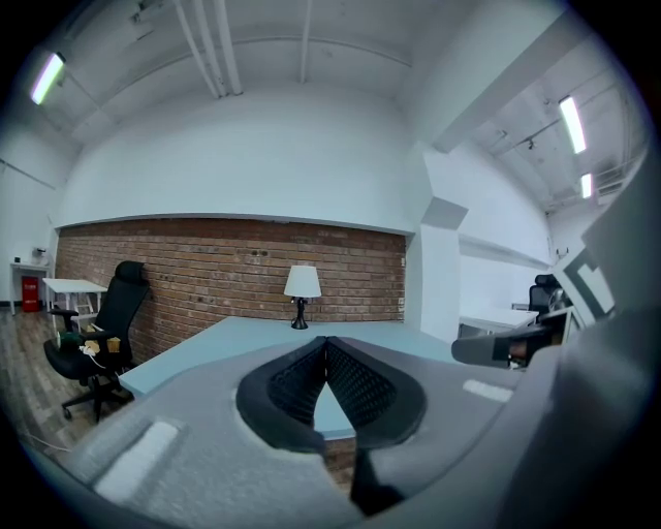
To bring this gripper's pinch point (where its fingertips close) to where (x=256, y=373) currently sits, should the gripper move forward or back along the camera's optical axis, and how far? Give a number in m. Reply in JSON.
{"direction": "back", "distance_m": 0.051}

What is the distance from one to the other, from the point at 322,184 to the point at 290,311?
87.5 centimetres

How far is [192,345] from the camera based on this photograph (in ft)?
1.459

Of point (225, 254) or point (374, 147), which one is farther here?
point (374, 147)

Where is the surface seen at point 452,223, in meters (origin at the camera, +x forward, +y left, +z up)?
(1.025, -0.995, 0.298)

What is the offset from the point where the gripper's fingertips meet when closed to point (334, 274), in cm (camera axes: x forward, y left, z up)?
(95.9, -3.8, -3.7)

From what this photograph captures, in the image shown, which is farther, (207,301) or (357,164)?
(357,164)

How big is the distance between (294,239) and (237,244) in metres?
0.406

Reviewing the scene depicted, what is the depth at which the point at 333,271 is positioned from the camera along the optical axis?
1070mm

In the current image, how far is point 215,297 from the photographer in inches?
36.14

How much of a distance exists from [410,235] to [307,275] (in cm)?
84.5

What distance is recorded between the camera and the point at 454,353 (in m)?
0.134

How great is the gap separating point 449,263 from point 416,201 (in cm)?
53.7

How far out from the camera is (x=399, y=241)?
1184 mm

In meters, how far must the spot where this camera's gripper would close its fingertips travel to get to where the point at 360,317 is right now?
1.037

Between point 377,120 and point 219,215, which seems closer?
point 219,215

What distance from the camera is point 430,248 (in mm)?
1002

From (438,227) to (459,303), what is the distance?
24.23 inches

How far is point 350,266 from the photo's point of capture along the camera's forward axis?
109.4 cm

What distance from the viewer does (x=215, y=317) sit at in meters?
0.899

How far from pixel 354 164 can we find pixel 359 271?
0.791 metres

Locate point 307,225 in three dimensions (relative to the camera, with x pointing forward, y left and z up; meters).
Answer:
(1.079, 0.142, 0.251)

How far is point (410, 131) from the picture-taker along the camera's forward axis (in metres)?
1.172

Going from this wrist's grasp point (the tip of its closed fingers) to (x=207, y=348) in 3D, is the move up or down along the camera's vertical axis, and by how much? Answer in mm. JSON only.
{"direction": "down", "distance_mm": 277}

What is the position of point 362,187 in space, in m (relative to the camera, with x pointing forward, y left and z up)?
(1.028, -0.245, 0.522)
